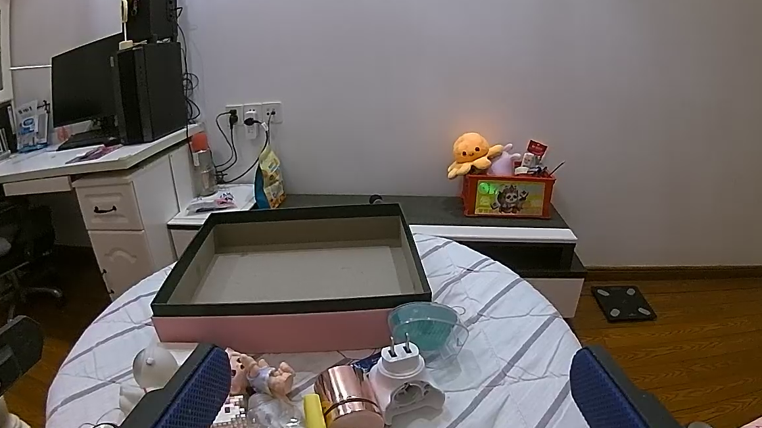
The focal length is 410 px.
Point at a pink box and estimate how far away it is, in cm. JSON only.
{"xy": [313, 279], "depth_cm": 49.4}
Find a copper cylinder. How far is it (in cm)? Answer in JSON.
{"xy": [353, 415], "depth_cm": 27.1}
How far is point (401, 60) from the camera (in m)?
1.441
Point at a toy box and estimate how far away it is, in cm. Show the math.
Position in the image: (488, 196)
Edge pixels: (461, 194), (551, 197)
Span in the image = sqrt((551 - 461)^2 + (197 - 194)^2) = 90 px
Real span: about 33.3 cm
Depth = focal length * real span / span in the image = 410 * 33.3 / 90 = 151.7 cm
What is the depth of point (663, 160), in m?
1.525
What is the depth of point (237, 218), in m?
0.557
